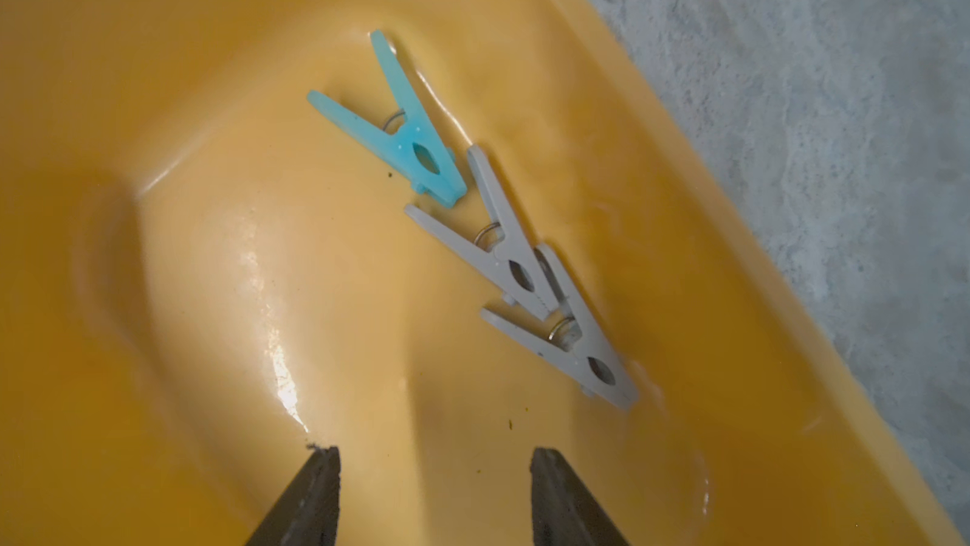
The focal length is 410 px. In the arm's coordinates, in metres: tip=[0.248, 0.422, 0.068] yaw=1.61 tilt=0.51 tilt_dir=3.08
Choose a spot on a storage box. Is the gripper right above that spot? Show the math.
Storage box: pixel (57, 162)
Spot straight below the gripper: (430, 394)
Error right in the image ≈ -0.103 m
Error up in the image ≈ 0.068 m
Image right, in the arm's axes = (cos(yaw), sin(yaw)) = (cos(1.61), sin(1.61)) = (-0.039, 0.999)
Image up, in the arm's axes = (-sin(yaw), cos(yaw)) = (-0.999, -0.039)
Move = error right × image right + error up × image up = -0.103 × (-0.039, 0.999) + 0.068 × (-0.999, -0.039) = (-0.064, -0.106) m
Goal = tip + move = (0.248, 0.422) + (-0.064, -0.106) = (0.184, 0.316) m
Length of the move = √((-0.064)² + (-0.106)²) = 0.124 m
Lined up (within 0.02 m)? 0.124 ≥ 0.02, so no
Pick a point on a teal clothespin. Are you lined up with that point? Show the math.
Teal clothespin: pixel (404, 143)
Spot straight below the gripper: (430, 394)
Error right in the image ≈ -0.009 m
Error up in the image ≈ 0.078 m
Image right, in the arm's axes = (cos(yaw), sin(yaw)) = (cos(1.61), sin(1.61)) = (-0.039, 0.999)
Image up, in the arm's axes = (-sin(yaw), cos(yaw)) = (-0.999, -0.039)
Move = error right × image right + error up × image up = -0.009 × (-0.039, 0.999) + 0.078 × (-0.999, -0.039) = (-0.078, -0.012) m
Goal = tip + move = (0.248, 0.422) + (-0.078, -0.012) = (0.170, 0.410) m
Length of the move = √((-0.078)² + (-0.012)²) = 0.079 m
Lined up (within 0.02 m)? 0.079 ≥ 0.02, so no
